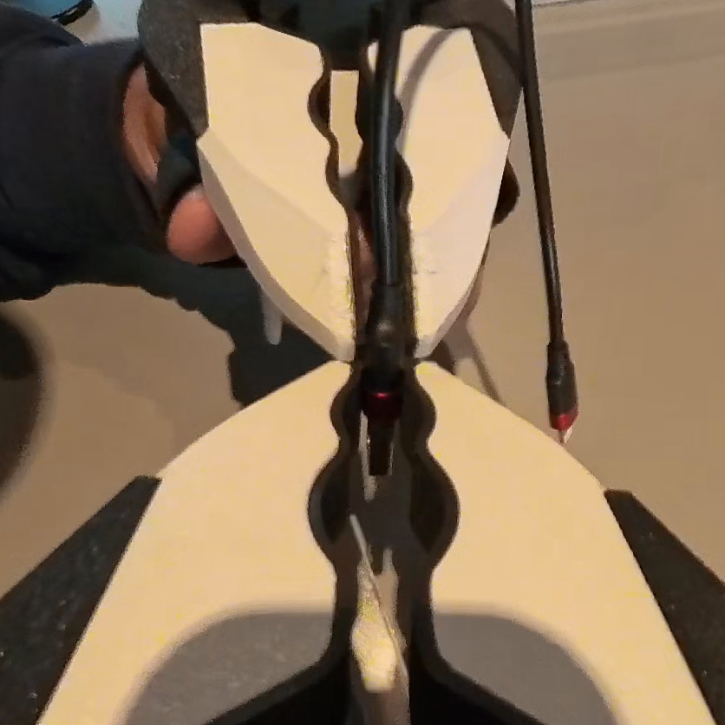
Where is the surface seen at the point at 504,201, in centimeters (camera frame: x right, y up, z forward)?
(6.1, 6.7, 30.1)

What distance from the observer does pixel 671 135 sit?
13.27 inches

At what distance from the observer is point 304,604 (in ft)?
0.249

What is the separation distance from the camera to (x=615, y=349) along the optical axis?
26.2 cm

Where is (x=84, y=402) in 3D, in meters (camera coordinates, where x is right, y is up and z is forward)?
(-0.108, -0.017, 0.275)

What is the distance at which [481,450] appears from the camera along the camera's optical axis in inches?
4.02

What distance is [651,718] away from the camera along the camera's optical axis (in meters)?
0.064

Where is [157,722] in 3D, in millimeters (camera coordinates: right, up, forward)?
(-19, -34, 64)

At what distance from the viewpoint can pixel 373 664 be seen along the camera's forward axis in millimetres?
200

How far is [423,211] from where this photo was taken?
134 millimetres

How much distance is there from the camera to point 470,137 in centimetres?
14.9

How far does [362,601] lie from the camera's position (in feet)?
0.695
